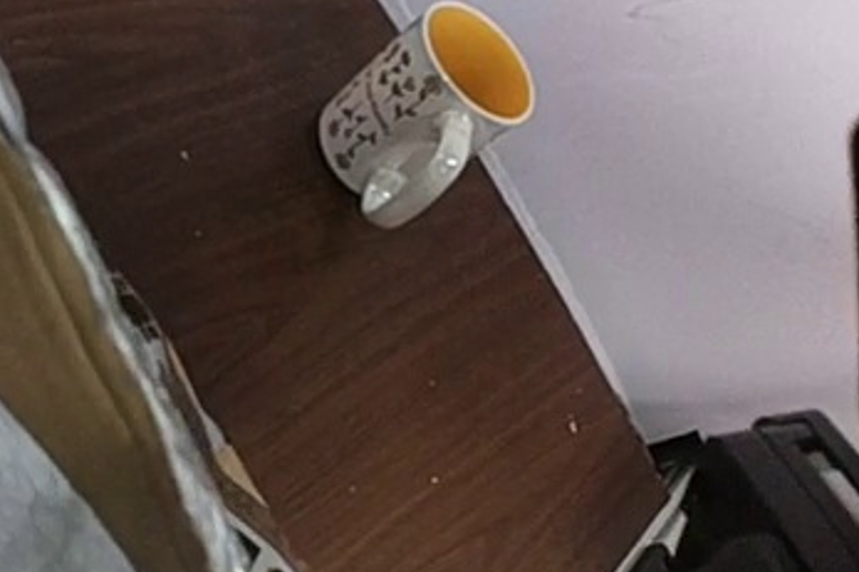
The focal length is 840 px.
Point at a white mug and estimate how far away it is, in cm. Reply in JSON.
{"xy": [446, 87], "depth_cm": 44.6}
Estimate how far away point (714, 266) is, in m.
0.596
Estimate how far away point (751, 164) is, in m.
0.549
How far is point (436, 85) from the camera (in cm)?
44.9
